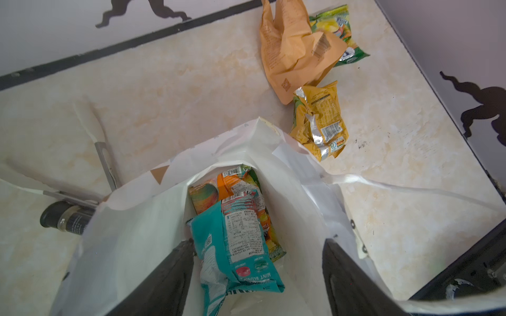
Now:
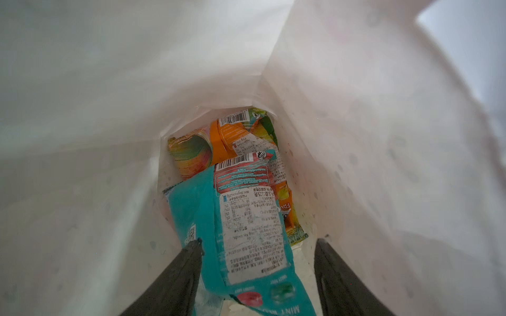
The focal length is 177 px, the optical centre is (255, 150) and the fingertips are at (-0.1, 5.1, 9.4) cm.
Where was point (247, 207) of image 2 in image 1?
[240, 221]
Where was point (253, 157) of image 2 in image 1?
[243, 194]
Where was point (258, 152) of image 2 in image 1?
[247, 191]
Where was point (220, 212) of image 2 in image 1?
[225, 225]
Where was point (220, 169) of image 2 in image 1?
[224, 202]
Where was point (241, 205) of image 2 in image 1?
[237, 220]
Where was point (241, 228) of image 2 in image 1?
[237, 232]
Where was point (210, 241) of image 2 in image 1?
[220, 241]
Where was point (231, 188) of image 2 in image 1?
[231, 211]
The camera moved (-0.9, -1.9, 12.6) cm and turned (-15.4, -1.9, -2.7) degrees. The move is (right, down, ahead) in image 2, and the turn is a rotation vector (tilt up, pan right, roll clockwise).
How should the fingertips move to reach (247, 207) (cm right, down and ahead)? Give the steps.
In image 1: (240, 221)
Lens distortion: small, but non-square pixels can throw off triangulation
Estimated depth ≈ 13.9 cm
Right of the camera ≈ -0.7 cm
Down from the camera ≈ 4.2 cm
Offset = (right, down, depth) - fingertips = (-0.7, 4.2, 13.9) - (-0.1, 5.1, 9.4) = (-0.6, -0.9, 4.5) cm
Between the fingers? no
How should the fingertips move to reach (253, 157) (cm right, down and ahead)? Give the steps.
In image 1: (243, 194)
Lens distortion: small, but non-square pixels can throw off triangulation
Estimated depth ≈ 16.3 cm
Right of the camera = (x - centre x) × depth / focal length = (253 - 255) × 16.3 / 177 = -0.2 cm
Down from the camera = (y - centre y) × depth / focal length = (157 - 150) × 16.3 / 177 = 0.6 cm
Offset = (right, down, depth) - fingertips = (-0.2, 0.6, 16.3) - (-0.1, 5.1, 9.4) = (-0.1, -4.5, 6.9) cm
Between the fingers? no
